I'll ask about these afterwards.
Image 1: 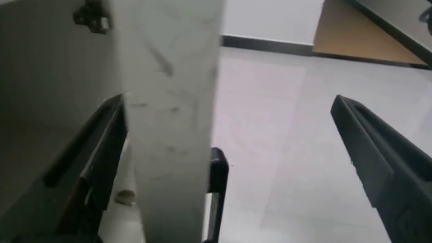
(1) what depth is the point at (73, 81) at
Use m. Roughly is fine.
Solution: About 0.4 m.
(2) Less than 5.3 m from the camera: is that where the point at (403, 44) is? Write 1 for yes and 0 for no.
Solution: 1
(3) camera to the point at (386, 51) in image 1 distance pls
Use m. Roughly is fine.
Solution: About 2.0 m.
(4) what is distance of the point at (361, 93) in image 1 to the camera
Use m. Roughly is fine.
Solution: About 1.5 m.
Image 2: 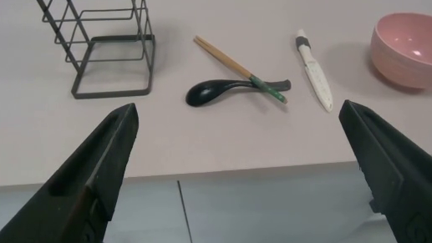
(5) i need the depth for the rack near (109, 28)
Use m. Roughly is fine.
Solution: About 0.5 m.
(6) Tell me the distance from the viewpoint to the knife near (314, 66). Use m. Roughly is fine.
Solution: About 0.5 m.
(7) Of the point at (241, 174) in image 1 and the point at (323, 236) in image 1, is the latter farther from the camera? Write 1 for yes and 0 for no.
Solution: 0
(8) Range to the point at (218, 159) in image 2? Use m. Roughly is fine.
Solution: About 0.3 m.
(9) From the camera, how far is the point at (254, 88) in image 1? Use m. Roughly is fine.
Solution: About 1.4 m.
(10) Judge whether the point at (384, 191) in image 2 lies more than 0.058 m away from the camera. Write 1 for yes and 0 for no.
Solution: 1
